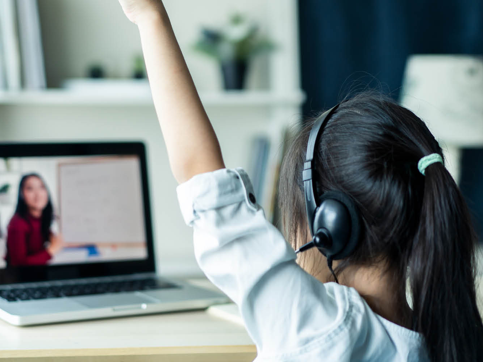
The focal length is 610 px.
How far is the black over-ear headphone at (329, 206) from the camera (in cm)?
64.9
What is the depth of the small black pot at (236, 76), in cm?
202.5
